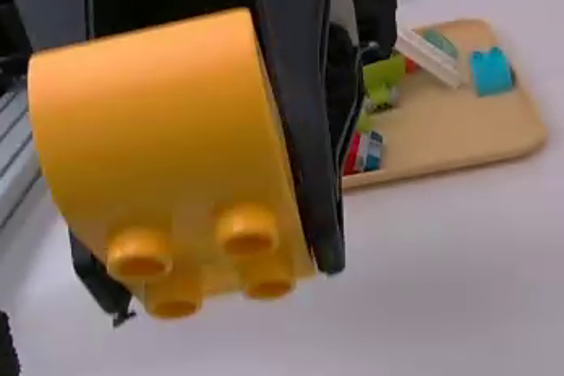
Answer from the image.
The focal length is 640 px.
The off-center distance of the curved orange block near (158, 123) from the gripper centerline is 0.022 m to the left.
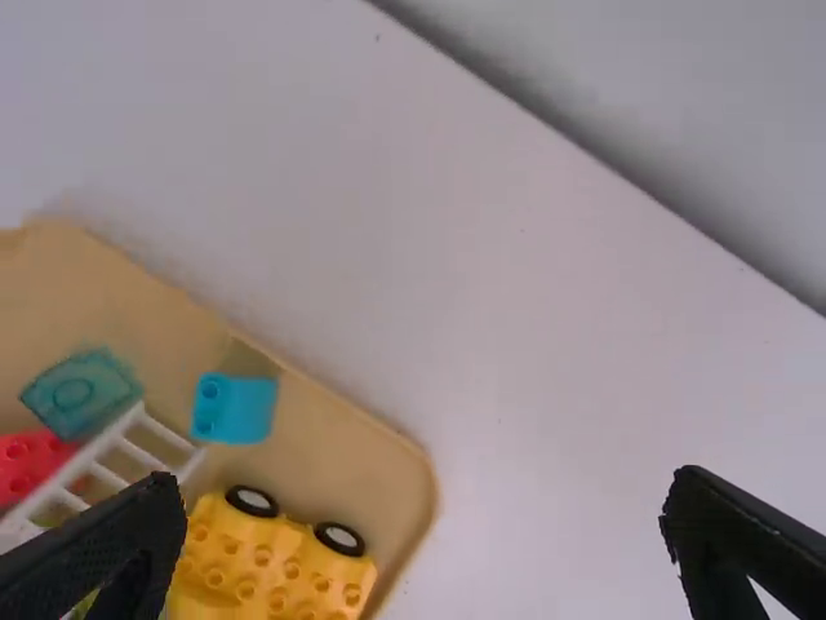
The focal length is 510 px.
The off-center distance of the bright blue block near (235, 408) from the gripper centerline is 0.093 m to the left.
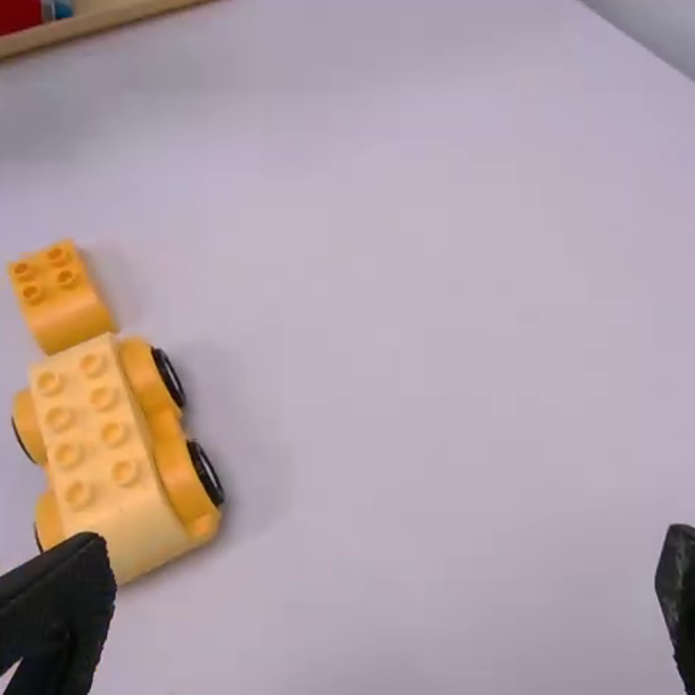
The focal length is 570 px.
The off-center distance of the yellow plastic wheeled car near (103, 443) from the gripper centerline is 0.097 m to the left.
